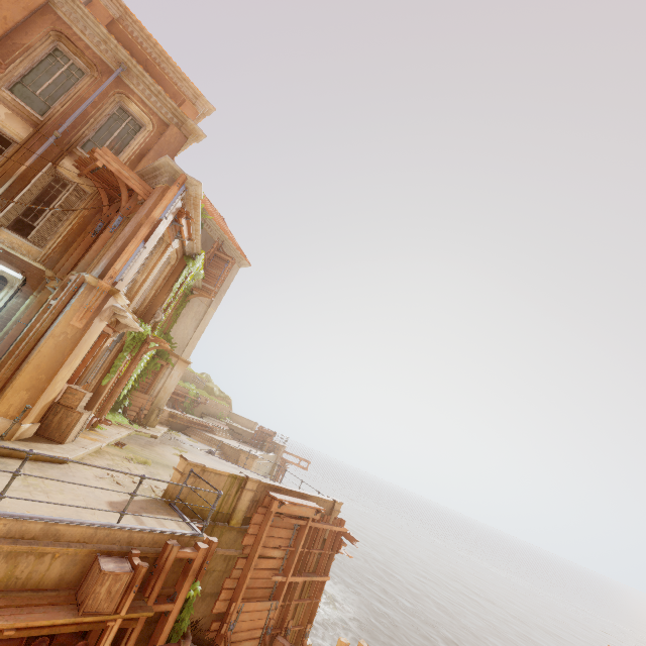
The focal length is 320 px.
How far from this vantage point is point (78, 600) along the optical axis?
5621 millimetres

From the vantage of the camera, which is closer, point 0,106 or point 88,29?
point 0,106

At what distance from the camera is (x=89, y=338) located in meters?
9.54

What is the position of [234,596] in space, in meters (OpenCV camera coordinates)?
(-2.79, 8.63, 10.21)

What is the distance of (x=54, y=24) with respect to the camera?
36.1 ft

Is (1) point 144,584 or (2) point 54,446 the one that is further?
(2) point 54,446

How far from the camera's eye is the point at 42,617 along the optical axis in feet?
16.5

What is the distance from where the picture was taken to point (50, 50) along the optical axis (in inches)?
444

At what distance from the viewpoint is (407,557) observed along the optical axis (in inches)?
2206

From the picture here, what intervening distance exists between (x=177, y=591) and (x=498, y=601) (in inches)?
2690

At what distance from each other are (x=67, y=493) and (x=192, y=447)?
1403 centimetres

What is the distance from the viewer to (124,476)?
956 centimetres

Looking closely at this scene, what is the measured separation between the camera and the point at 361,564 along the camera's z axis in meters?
40.7

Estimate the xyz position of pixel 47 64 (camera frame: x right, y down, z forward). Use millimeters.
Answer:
(-9600, -9036, 11273)

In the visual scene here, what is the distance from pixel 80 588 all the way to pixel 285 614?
9.01m

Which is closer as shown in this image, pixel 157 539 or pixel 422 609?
pixel 157 539

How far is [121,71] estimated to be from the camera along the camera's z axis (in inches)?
486

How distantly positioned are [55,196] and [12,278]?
7028mm

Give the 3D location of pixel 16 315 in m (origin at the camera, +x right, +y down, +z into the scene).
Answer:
(-9.98, -0.25, 10.52)

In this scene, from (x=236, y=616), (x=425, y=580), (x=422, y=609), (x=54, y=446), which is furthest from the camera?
(x=425, y=580)

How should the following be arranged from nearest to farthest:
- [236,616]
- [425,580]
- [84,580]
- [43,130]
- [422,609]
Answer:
[84,580] → [236,616] → [43,130] → [422,609] → [425,580]

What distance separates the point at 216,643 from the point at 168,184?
14.5m

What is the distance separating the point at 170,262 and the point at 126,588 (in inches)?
491
